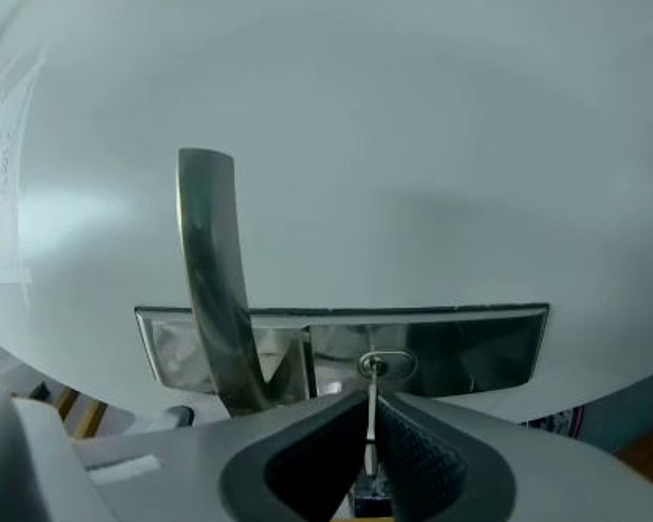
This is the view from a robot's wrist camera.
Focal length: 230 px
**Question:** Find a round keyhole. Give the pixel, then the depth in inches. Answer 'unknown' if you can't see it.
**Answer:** (380, 364), 6in

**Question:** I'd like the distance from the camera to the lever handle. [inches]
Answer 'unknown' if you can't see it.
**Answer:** Close to 4in.

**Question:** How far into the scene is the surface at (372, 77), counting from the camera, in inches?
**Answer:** Roughly 5in from the viewpoint.

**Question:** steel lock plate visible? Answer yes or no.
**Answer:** yes

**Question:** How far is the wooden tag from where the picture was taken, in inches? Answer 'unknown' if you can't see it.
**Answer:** unknown

